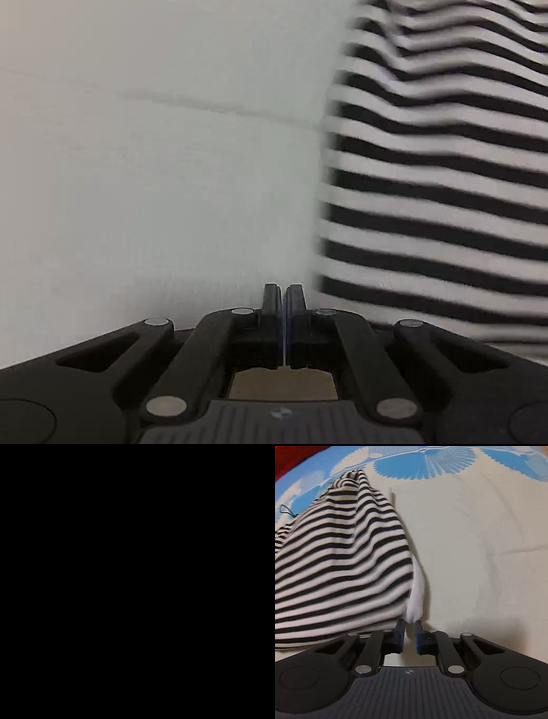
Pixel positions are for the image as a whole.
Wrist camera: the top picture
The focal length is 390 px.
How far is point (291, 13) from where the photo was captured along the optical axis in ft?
0.73

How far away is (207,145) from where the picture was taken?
0.20 m

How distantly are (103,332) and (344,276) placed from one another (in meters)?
0.12

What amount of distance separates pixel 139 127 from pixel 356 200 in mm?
121

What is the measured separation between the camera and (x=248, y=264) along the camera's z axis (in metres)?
0.19

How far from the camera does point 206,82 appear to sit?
20.8 centimetres

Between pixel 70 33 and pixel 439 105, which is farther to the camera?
pixel 70 33

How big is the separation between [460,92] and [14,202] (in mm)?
248

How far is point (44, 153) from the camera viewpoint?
0.19 metres

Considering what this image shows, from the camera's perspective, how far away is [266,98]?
0.21 meters

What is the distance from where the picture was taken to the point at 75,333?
6.98 inches

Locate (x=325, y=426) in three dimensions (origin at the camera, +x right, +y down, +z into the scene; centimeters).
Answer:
(0.8, 3.4, 5.7)

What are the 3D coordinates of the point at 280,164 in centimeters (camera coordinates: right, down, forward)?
(0.3, -3.0, 20.1)

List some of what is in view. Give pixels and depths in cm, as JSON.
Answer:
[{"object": "bed cover", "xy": [84, 109], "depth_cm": 20.1}, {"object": "black-and-white striped garment", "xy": [506, 174], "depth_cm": 16.1}]

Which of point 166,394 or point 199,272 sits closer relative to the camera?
point 166,394

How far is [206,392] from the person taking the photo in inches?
2.72

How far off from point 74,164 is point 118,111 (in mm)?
39
